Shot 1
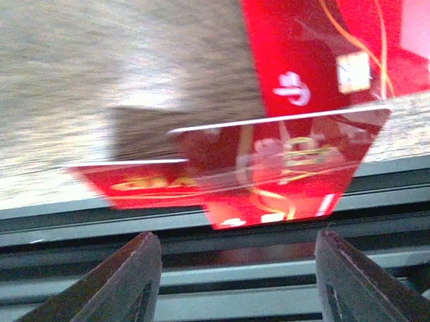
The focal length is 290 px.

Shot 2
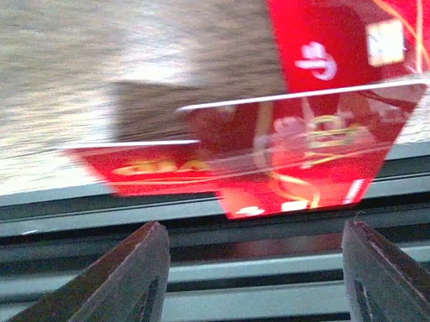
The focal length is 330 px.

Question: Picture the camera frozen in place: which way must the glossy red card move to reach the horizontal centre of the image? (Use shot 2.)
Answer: left

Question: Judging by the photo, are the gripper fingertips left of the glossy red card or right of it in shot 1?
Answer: left

